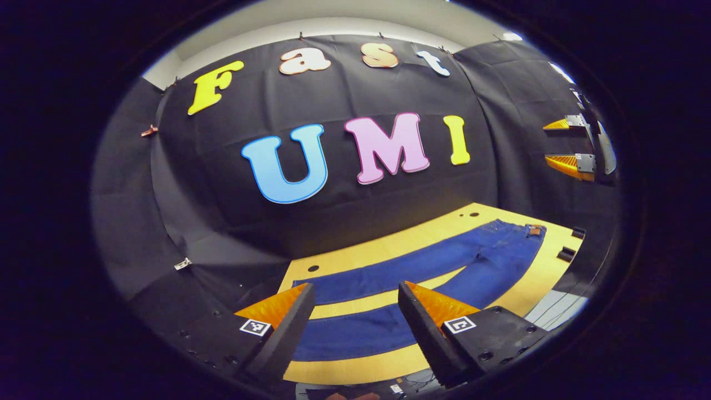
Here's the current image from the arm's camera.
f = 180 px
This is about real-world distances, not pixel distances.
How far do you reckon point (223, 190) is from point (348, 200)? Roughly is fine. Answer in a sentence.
From point (223, 190) to point (348, 200) it is 485 millimeters.
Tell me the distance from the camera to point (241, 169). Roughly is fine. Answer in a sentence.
Seen from the camera, point (241, 169) lies at a depth of 521 millimeters.
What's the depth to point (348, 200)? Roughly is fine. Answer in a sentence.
The picture puts point (348, 200) at a depth of 660 millimeters.
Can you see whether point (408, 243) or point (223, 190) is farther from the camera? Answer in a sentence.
Seen from the camera, of point (408, 243) and point (223, 190) the further one is point (408, 243).
